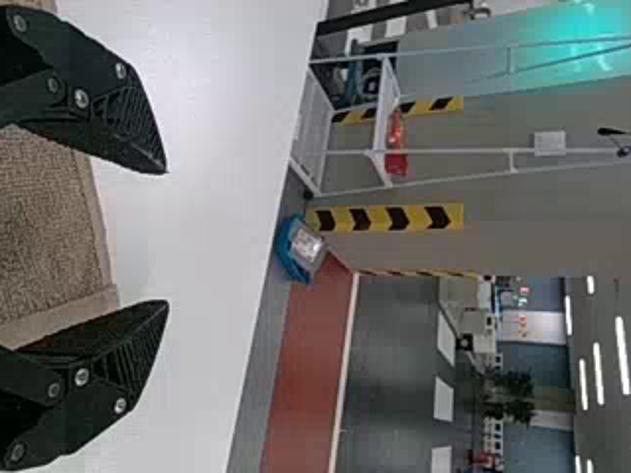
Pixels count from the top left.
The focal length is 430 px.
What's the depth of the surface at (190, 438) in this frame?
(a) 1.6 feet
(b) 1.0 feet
(b)
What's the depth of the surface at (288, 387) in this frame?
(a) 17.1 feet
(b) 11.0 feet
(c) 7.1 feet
(c)
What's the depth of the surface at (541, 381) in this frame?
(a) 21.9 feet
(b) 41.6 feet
(b)
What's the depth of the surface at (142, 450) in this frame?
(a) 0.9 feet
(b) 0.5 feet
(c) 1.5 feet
(a)
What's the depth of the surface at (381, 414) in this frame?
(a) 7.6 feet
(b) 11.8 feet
(b)
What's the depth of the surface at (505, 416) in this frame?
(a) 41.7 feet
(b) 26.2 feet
(a)
